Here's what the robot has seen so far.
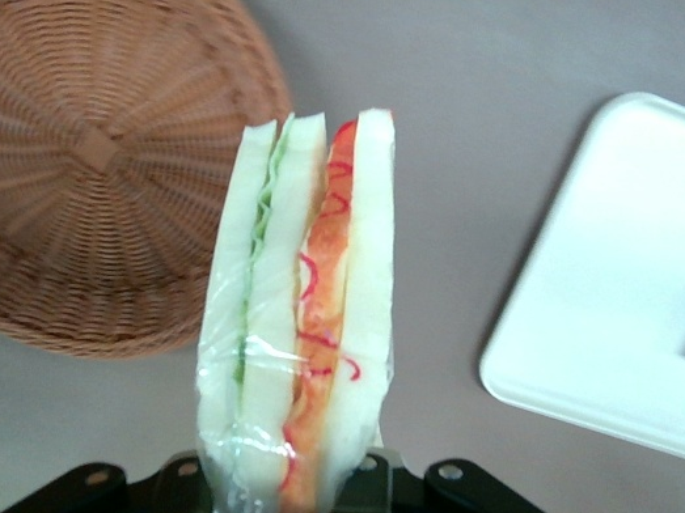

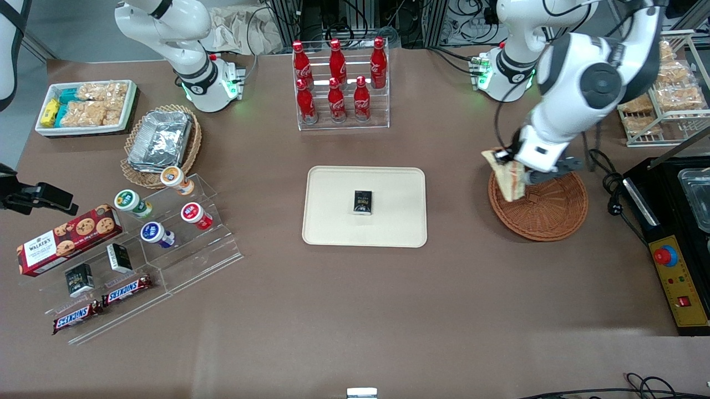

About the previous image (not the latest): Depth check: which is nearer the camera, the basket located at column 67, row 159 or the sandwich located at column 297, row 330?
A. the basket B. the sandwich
B. the sandwich
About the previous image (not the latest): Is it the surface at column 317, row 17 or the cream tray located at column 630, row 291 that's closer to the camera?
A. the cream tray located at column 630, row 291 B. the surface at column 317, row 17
B. the surface at column 317, row 17
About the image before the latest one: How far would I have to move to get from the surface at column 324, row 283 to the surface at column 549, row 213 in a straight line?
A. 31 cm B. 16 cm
A. 31 cm
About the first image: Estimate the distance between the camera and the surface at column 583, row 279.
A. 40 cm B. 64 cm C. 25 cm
A. 40 cm
